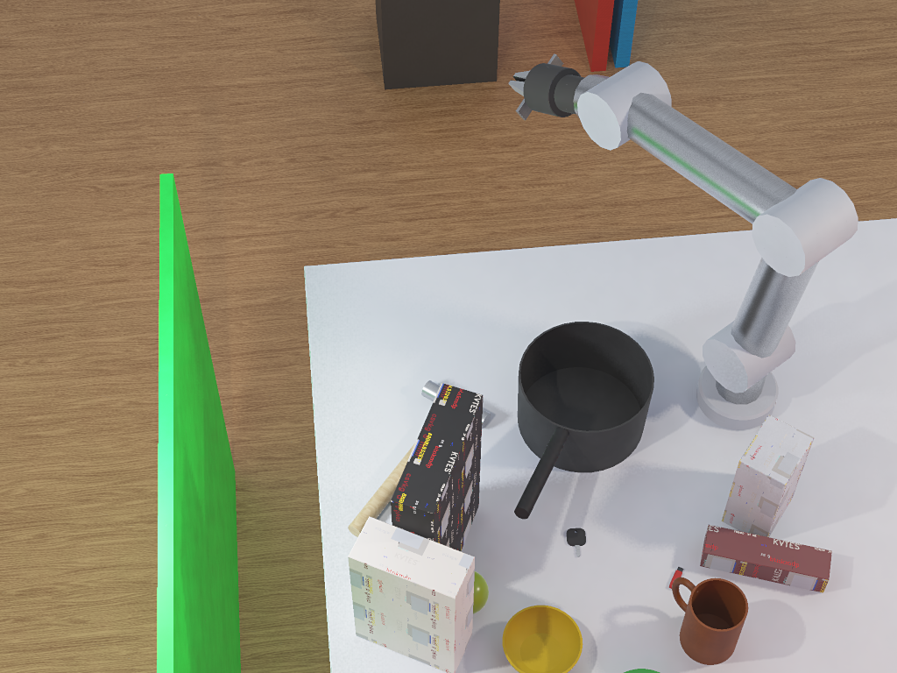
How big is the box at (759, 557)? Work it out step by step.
True span ≈ 17.7 cm
Edges: (703, 545), (829, 572)
Apparent span = √((829 - 703)² + (572 - 545)²) = 129 px
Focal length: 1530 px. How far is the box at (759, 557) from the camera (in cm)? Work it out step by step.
Depth = focal length × true span / apparent span = 1530 × 17.7 / 129 = 209.9 cm
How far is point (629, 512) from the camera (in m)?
2.247
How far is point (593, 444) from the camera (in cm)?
222.1
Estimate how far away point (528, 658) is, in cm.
210.5
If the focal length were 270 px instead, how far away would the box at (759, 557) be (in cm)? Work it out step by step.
Depth = focal length × true span / apparent span = 270 × 17.7 / 129 = 37.0 cm
